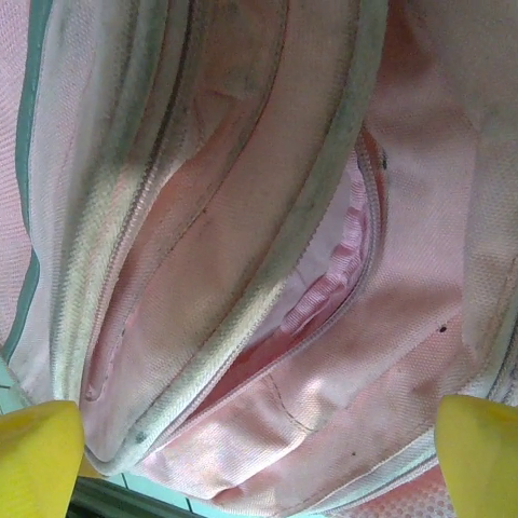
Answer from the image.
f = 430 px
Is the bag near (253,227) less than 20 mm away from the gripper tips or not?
No.
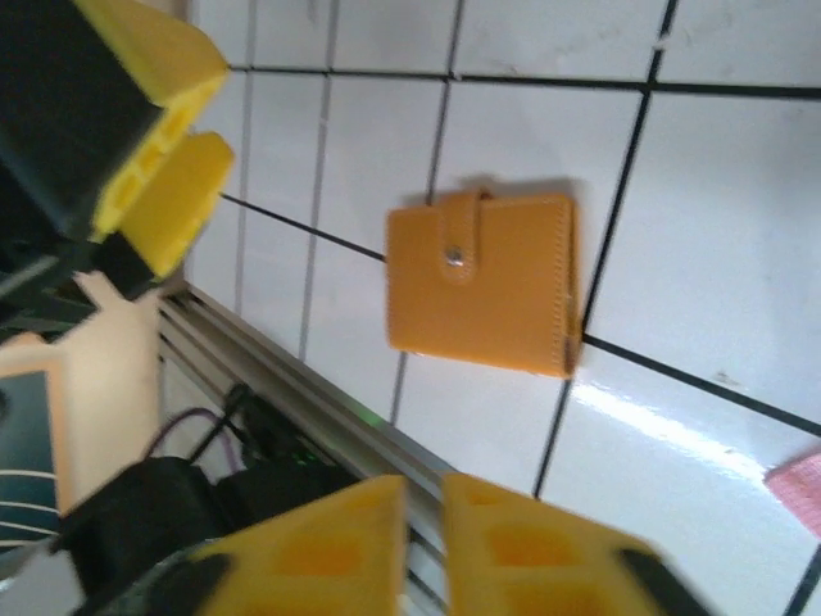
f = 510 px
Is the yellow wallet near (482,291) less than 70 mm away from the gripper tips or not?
No.
